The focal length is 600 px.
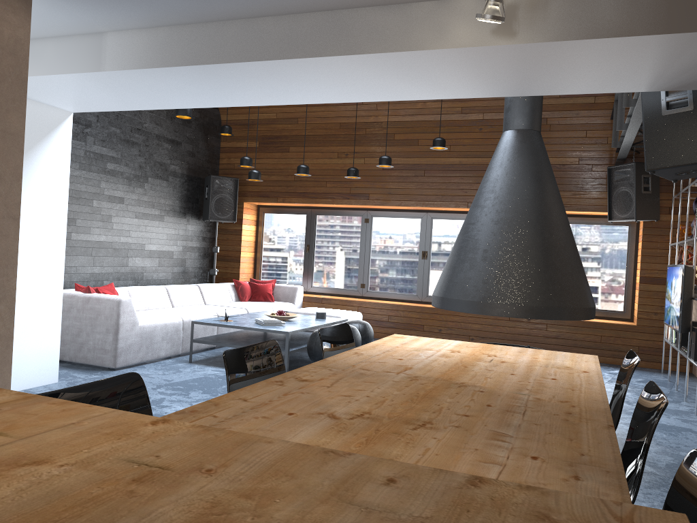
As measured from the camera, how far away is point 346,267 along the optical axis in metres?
9.61

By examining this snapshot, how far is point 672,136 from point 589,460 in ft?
8.84

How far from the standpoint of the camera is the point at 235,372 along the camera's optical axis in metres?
2.23

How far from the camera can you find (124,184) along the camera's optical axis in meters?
7.89

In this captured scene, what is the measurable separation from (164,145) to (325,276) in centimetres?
316

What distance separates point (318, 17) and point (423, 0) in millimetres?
572

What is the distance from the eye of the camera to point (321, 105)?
9.18 metres

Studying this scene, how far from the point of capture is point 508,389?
7.61ft

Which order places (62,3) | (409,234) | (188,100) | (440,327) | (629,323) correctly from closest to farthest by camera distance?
(62,3)
(188,100)
(629,323)
(440,327)
(409,234)

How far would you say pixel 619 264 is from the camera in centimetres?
821

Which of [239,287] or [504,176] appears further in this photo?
[239,287]

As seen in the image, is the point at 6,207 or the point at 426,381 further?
the point at 6,207

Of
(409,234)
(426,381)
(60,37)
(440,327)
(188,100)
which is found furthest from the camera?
(409,234)

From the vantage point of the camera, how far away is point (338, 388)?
2.15 metres

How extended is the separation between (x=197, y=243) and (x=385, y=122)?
3459 mm

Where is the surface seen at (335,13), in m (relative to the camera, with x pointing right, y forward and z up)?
(-0.07, 3.19, 1.30)

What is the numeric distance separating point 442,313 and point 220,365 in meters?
3.58

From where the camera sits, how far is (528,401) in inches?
83.8

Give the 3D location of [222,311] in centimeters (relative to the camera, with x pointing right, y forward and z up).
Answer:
(-151, 728, -62)

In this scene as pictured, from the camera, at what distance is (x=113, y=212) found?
7739 mm

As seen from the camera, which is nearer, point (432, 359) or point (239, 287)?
point (432, 359)

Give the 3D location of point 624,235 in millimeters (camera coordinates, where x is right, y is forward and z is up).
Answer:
(3743, 8186, 338)

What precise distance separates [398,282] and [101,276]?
4.23 m
